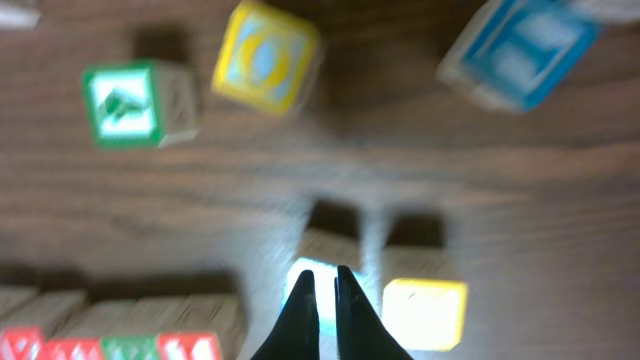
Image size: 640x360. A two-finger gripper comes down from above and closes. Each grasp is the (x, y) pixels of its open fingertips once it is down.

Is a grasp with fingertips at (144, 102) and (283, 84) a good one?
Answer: No

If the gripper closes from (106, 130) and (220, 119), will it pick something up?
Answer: Yes

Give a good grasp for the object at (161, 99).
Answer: [[90, 137], [227, 55]]

